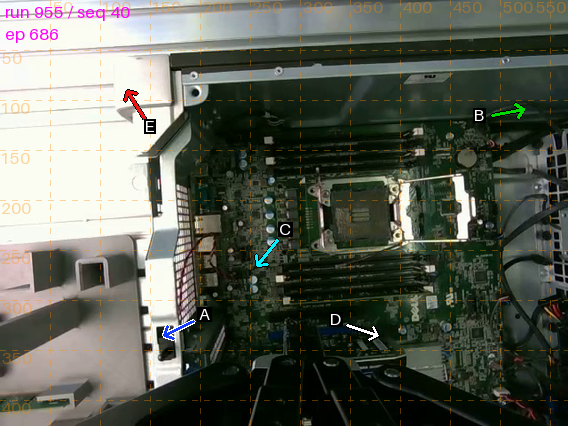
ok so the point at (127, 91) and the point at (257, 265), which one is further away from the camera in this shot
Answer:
Farther: the point at (257, 265)
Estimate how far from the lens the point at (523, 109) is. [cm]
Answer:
It's about 33.5 centimetres away.
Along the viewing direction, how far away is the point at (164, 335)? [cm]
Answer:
The camera is 20.4 centimetres from the point at (164, 335).
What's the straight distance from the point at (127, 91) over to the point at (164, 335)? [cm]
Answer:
I'd say 14.4 centimetres.
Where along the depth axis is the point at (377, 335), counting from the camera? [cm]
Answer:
Approximately 33.3 centimetres.
